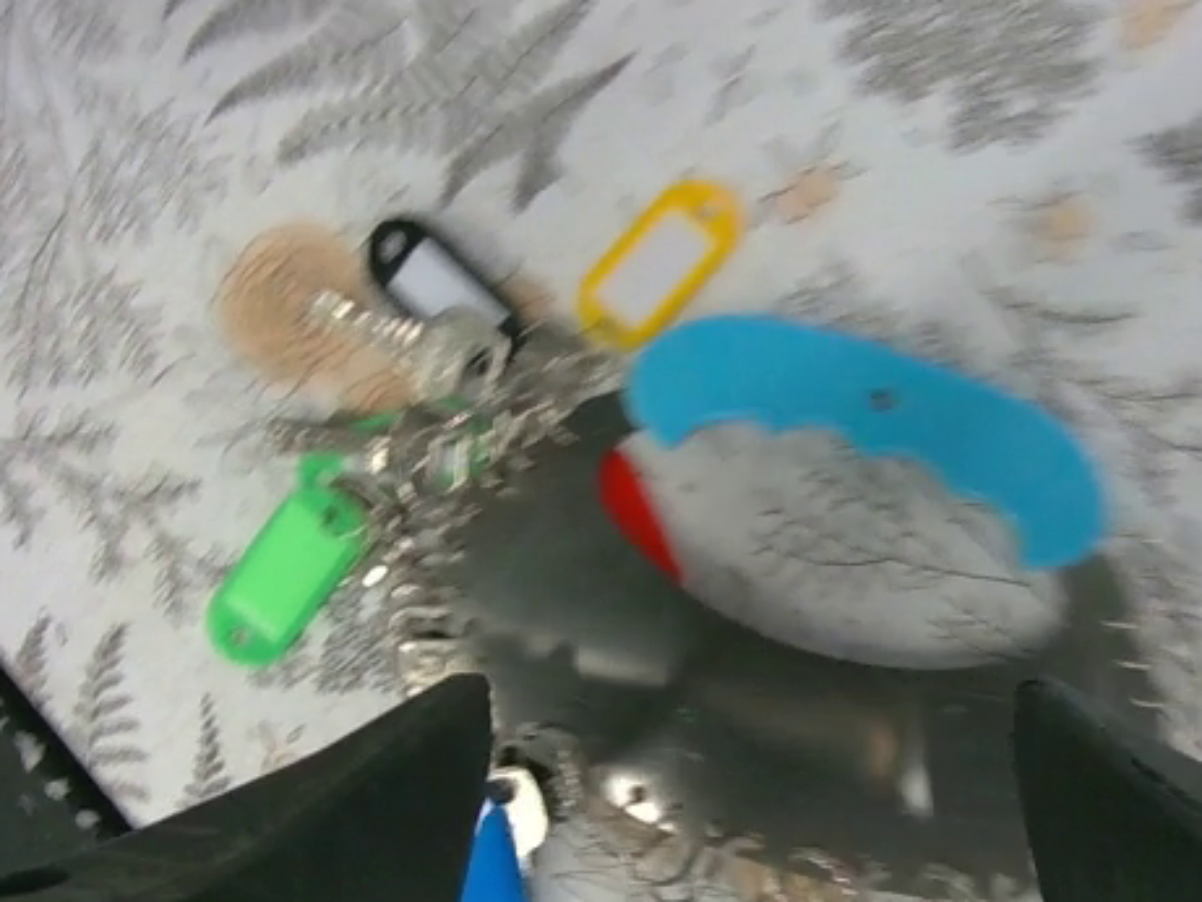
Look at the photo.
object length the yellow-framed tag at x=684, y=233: 5 centimeters.
